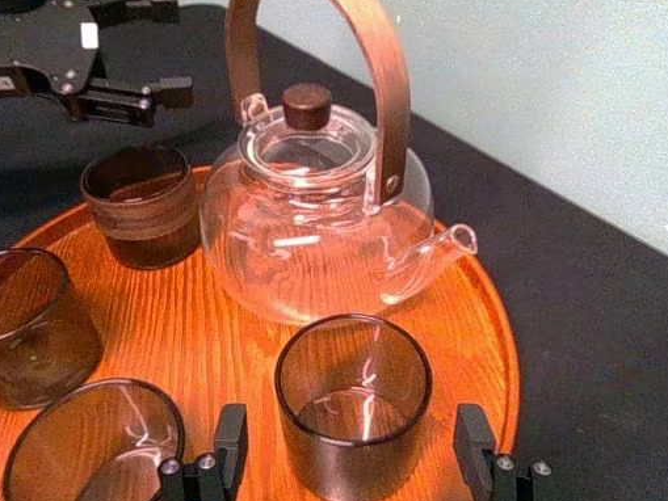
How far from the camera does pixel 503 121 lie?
0.437 meters

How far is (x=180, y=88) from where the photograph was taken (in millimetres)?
310

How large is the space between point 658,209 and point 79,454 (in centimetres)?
38.3

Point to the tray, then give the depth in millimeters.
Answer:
(214, 337), 306 millimeters

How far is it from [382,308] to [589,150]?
0.215 meters

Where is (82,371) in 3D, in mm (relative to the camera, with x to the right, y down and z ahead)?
(-137, 66, 278)

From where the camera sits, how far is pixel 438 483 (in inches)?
9.35

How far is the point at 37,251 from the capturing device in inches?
10.88

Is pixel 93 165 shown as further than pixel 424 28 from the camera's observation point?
No

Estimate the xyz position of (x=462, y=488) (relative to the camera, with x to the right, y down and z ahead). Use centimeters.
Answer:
(5.9, 11.0, 23.5)

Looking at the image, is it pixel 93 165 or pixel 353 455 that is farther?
pixel 93 165

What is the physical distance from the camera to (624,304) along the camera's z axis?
32.2 centimetres

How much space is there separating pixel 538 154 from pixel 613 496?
27.0cm

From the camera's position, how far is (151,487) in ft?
0.777

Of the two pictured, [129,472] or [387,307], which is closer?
[129,472]

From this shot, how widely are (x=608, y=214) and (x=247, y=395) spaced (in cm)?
29.9

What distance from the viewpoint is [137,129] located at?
50.7 cm

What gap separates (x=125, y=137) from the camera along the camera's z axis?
1.627 ft
